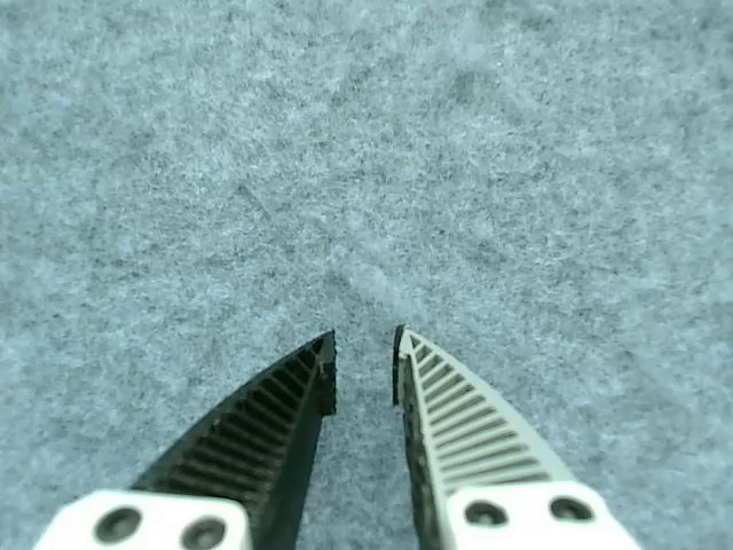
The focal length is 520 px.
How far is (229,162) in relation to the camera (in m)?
0.130

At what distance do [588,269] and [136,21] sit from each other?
13.0 centimetres

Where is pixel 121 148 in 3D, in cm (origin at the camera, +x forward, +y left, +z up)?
(13.1, 6.2, 3.2)

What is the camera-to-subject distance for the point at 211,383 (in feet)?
0.420

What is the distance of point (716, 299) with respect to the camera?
0.125 m

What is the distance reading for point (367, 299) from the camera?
0.417 ft

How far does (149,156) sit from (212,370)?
5.6cm

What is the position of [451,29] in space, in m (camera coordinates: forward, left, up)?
(0.130, -0.021, 0.062)

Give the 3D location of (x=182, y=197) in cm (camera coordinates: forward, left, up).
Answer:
(13.0, 4.6, 2.0)

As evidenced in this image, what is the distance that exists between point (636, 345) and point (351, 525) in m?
0.081

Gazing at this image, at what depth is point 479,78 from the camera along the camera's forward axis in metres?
0.129

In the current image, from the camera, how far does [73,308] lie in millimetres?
130

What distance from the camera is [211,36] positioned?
13.2 centimetres

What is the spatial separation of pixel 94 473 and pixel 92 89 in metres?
0.096

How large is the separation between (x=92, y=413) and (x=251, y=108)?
0.086 m

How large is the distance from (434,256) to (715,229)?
0.068 m

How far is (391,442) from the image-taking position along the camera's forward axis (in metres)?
0.126

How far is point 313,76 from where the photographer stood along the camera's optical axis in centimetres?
13.1
